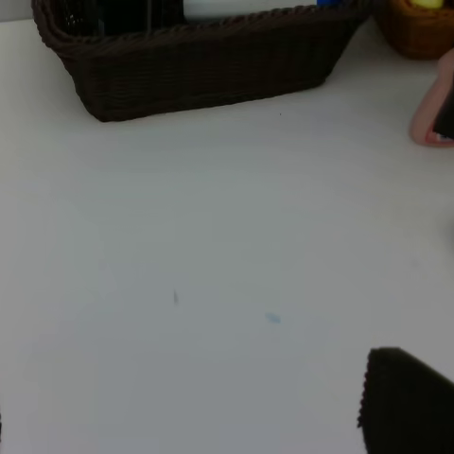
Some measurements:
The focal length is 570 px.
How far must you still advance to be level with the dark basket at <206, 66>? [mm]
I'd say 415 mm.
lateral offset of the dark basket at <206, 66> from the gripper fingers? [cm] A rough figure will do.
4 cm to the right.
